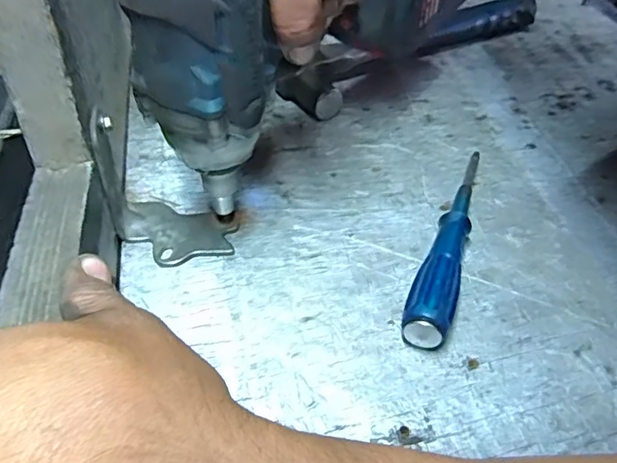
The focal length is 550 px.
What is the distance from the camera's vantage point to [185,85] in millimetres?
266

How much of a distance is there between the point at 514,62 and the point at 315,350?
429 mm

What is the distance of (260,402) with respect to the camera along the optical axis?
275 millimetres

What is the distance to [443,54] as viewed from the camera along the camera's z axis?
1.914 ft

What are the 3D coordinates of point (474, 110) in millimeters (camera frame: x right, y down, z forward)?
(152, -108, 502)

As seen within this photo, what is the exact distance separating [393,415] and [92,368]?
17.0 centimetres

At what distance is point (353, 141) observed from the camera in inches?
17.94

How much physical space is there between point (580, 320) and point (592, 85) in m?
0.325

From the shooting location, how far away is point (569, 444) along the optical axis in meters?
0.260

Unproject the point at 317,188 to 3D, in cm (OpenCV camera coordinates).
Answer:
(0.8, -3.0, 40.7)

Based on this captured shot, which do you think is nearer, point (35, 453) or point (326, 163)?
point (35, 453)

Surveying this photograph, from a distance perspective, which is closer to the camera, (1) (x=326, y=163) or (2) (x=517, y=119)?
(1) (x=326, y=163)

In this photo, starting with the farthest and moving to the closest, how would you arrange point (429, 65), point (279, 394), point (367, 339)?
point (429, 65) → point (367, 339) → point (279, 394)

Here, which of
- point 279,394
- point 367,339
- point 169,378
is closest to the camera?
point 169,378

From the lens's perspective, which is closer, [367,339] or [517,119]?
[367,339]

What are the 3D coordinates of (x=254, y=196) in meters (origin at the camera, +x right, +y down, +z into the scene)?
(-0.037, -0.024, 0.397)

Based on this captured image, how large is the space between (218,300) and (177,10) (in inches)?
6.11

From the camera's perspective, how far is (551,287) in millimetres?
343

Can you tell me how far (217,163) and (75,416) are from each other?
0.620ft

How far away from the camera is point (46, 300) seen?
0.224 m

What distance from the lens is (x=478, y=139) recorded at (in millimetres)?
469

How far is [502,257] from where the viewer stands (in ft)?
1.189

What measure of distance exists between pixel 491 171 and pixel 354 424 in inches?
9.97
